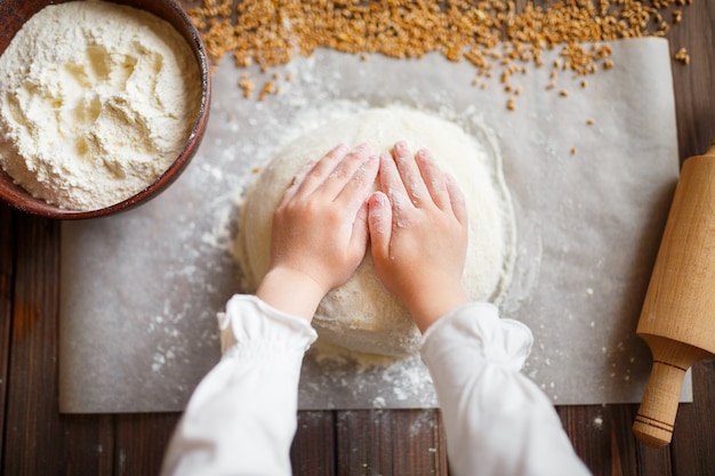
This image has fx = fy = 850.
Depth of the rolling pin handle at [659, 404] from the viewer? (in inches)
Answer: Approximately 23.5 inches.
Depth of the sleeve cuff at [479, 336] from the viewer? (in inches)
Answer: Approximately 20.2 inches.
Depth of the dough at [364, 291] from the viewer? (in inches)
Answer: Approximately 22.7 inches.
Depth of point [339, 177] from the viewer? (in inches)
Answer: Approximately 22.9 inches.
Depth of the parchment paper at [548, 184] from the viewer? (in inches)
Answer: Approximately 25.8 inches.
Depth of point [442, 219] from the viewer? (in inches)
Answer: Approximately 22.6 inches.
